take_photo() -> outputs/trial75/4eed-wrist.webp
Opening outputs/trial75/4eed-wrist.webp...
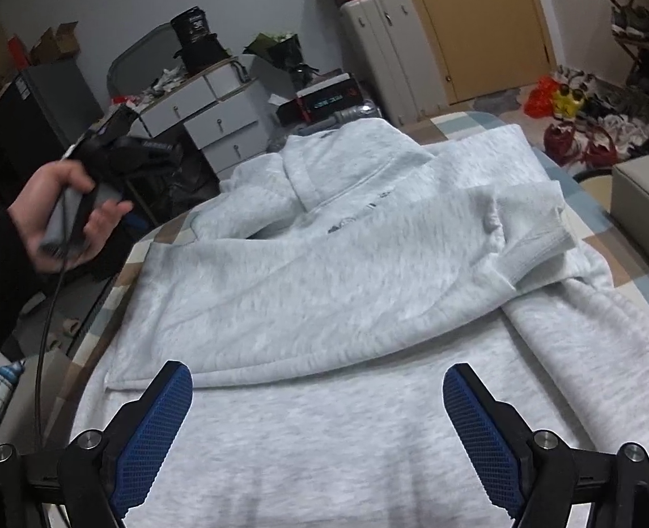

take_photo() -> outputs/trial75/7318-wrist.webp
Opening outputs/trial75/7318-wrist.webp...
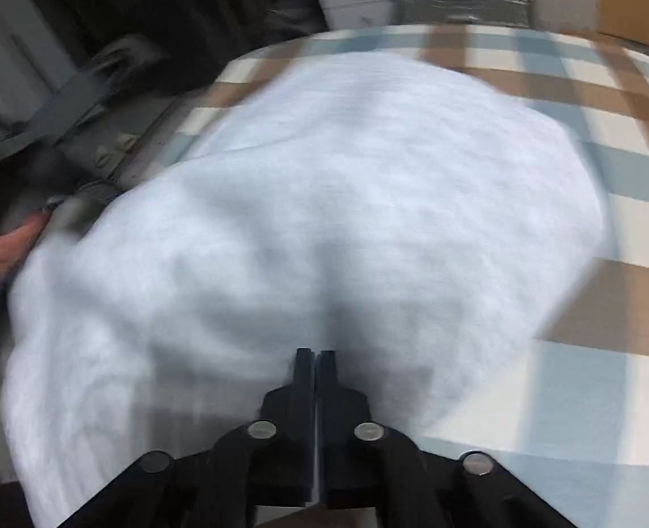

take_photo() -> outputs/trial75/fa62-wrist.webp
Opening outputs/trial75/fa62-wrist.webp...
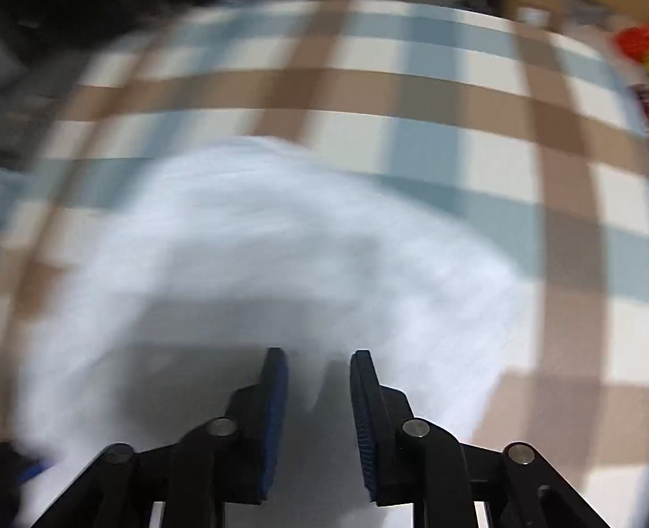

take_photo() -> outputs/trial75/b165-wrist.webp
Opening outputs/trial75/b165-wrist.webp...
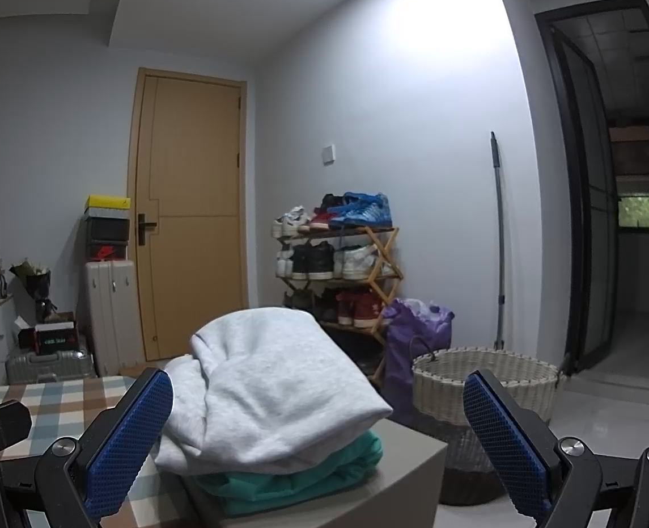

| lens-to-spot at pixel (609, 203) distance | 154.0 cm |
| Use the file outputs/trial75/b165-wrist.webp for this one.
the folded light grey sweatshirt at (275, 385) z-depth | 39.7 cm |
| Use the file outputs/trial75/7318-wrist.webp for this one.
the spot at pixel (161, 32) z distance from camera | 154.5 cm |
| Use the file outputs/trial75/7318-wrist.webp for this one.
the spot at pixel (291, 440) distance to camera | 7.3 cm |
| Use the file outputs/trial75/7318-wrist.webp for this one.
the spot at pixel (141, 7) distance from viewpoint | 140.0 cm |
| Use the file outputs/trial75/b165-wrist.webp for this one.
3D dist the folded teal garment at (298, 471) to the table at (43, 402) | 70.9 cm |
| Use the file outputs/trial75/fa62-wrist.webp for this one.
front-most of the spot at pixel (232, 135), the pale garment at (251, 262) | The pale garment at (251, 262) |
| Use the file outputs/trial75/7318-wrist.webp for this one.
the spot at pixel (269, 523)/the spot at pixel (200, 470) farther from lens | The spot at pixel (269, 523) |
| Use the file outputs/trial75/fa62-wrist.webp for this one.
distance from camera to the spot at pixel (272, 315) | 21.8 cm |
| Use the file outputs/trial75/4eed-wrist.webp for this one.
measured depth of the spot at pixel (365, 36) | 121.5 cm |
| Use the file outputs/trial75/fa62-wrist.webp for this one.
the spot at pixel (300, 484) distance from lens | 17.7 cm |
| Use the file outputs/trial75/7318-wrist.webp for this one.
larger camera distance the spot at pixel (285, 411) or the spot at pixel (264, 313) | The spot at pixel (264, 313) |
